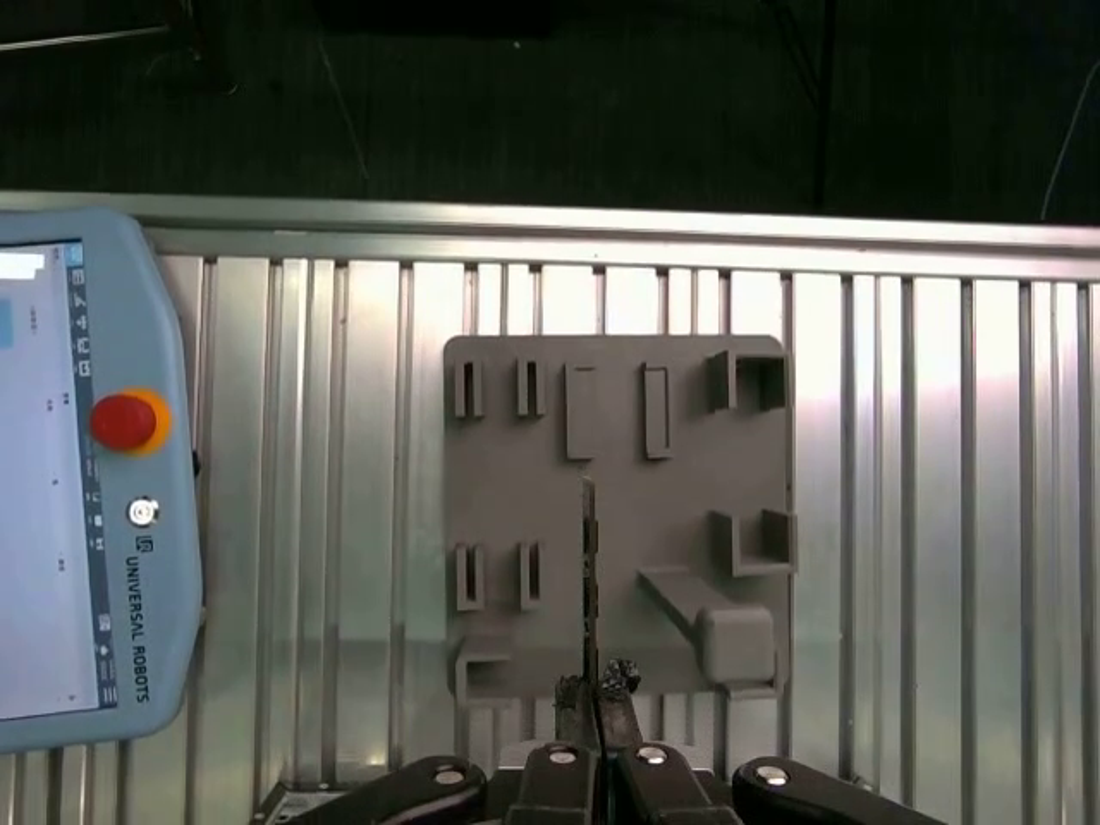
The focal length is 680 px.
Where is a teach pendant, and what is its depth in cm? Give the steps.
Pixel: (79, 499)
Edges: (101, 207), (101, 741)
Span in the image = 741 - 207 = 534 px
Real span ≈ 29.4 cm
Distance from the camera = focal length * real span / span in the image = 680 * 29.4 / 534 = 37.4 cm
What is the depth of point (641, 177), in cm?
122.1
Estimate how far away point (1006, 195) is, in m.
1.269
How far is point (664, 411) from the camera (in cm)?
40.5
